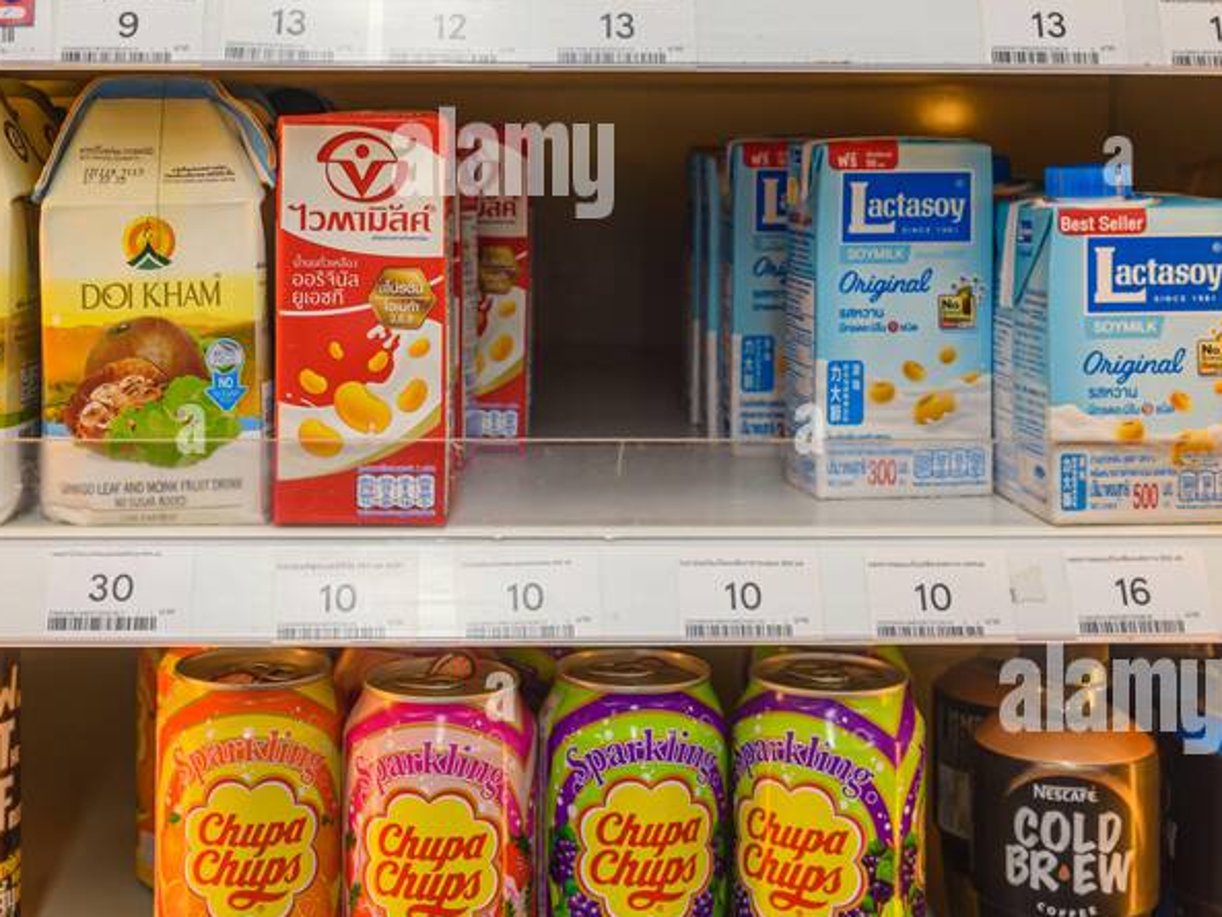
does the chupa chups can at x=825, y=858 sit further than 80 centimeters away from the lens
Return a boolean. False
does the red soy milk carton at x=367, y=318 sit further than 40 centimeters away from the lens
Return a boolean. True
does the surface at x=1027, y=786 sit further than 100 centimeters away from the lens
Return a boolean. False
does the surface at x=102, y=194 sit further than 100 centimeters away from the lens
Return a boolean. False
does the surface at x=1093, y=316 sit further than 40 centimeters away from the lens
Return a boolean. True
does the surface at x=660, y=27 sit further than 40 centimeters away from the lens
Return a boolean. True
